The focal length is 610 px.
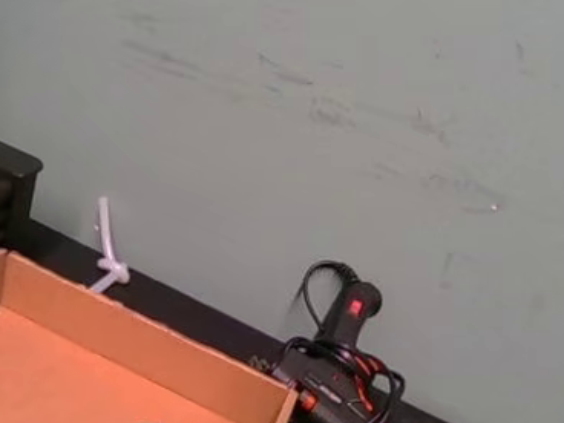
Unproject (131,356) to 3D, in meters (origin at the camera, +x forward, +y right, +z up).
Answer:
(0.355, -0.091, -0.087)

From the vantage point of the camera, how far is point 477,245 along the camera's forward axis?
1.279 ft

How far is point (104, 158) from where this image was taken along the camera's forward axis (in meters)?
0.45

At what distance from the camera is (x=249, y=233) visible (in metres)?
0.43

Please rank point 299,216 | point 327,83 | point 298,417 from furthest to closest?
point 299,216
point 327,83
point 298,417

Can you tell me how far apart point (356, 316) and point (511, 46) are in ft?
0.60

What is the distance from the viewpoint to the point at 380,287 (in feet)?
1.36

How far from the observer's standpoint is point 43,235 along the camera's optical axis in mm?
464

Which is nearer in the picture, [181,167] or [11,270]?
[11,270]

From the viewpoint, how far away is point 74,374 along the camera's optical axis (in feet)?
1.11

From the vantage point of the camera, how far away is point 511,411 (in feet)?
1.36

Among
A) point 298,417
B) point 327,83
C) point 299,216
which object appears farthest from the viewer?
point 299,216

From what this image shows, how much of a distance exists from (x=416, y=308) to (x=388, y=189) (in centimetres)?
8.6

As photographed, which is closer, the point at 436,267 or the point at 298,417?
the point at 298,417

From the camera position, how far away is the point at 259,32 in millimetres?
390

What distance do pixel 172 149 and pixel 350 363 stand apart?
0.20 m

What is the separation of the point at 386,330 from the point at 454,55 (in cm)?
18.6

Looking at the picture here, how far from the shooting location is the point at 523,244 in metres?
0.38

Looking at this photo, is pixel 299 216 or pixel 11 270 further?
pixel 299 216

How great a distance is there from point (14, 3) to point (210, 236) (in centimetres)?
21.8

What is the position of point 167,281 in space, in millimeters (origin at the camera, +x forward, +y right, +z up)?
(465, -89, -55)

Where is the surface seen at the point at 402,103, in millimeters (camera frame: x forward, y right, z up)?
(378, 73, 65)

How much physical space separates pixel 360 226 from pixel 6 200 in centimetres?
22.3
